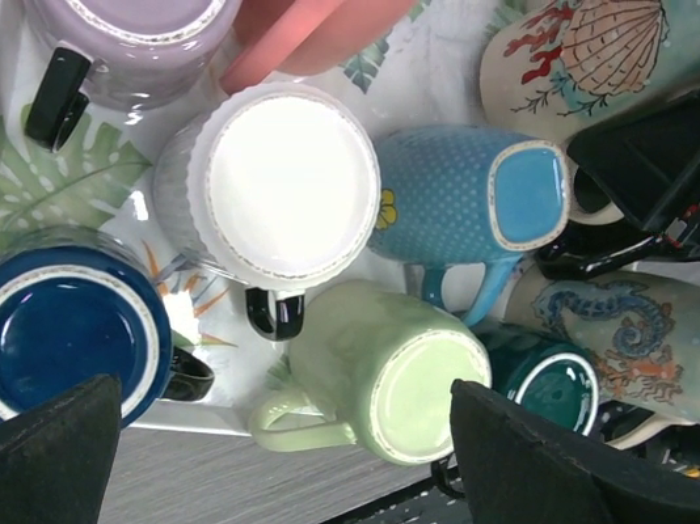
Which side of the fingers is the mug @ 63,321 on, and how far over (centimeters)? Left: 8.6 centimeters
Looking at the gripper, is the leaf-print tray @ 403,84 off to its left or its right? Right
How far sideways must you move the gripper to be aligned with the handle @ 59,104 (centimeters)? Left: 9.0 centimeters
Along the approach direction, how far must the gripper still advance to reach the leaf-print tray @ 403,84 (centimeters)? ~24.7 centimeters
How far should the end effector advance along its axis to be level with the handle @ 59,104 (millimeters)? ~127 millimeters
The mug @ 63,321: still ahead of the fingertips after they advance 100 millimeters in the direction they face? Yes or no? No
